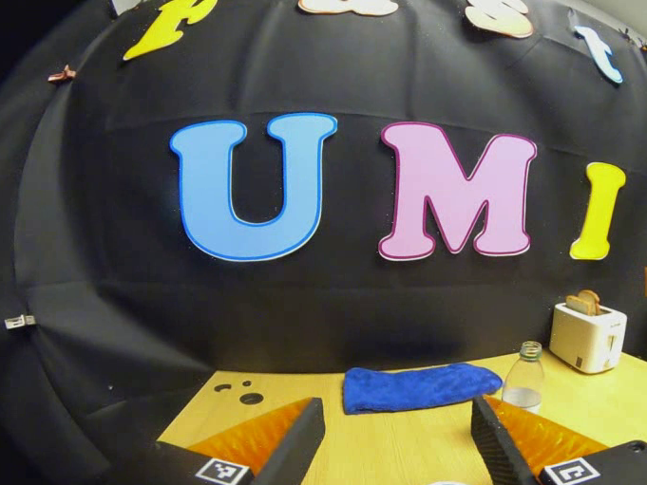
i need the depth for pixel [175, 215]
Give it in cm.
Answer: 58.1 cm or so.
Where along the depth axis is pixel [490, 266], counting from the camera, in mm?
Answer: The depth is 593 mm.
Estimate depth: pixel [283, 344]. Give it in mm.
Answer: About 650 mm from the camera.
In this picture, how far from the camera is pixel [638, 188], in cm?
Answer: Approximately 53.7 cm.
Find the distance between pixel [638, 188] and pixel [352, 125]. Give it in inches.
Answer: That's roughly 35.0 in.
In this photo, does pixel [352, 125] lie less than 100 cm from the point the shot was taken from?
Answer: yes
